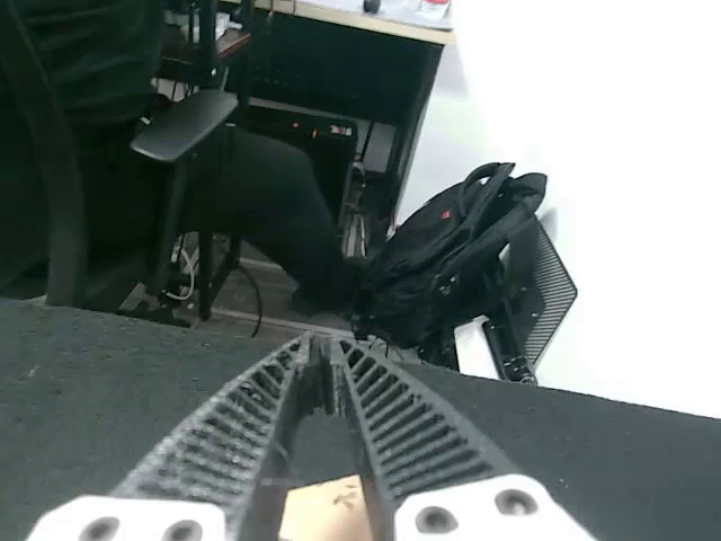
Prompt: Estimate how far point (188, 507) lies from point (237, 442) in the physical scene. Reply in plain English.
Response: Roughly 18 mm.

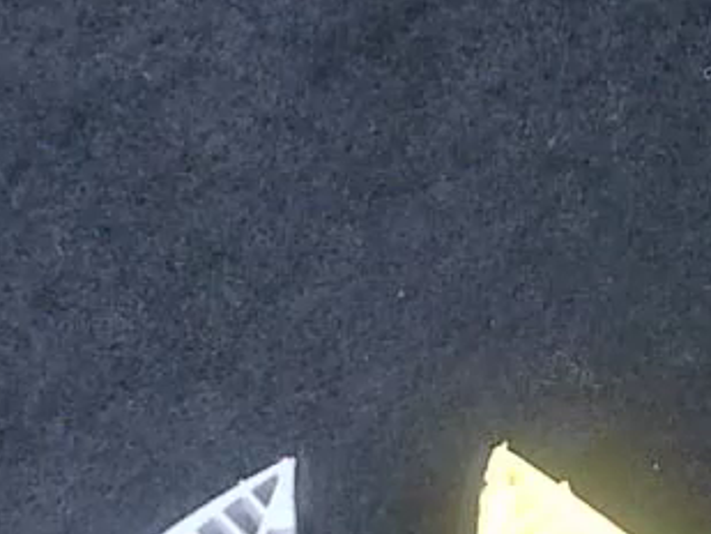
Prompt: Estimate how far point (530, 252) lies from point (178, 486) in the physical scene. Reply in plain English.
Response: Roughly 71 mm.

